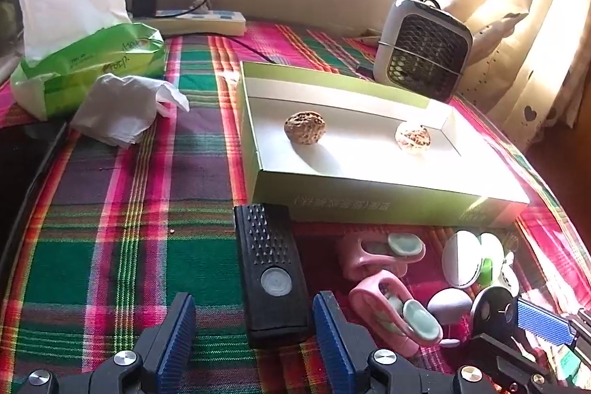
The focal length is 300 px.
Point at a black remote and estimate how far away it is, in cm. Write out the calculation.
Location: (271, 273)
Edges: (241, 278), (302, 270)
Span in the image = √((302 - 241)² + (278 - 270)²) = 62 px
Physical span ≈ 2.5 cm
Depth = focal length · physical span / span in the image = 300 · 2.5 / 62 = 12.1 cm
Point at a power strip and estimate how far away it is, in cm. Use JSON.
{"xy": [200, 23], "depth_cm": 36.0}
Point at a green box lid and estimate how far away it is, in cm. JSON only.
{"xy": [377, 197], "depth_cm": 15.5}
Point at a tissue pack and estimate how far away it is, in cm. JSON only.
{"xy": [87, 60], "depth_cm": 20.4}
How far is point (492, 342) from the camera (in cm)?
10.6
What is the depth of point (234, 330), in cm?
12.6
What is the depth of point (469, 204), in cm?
16.8
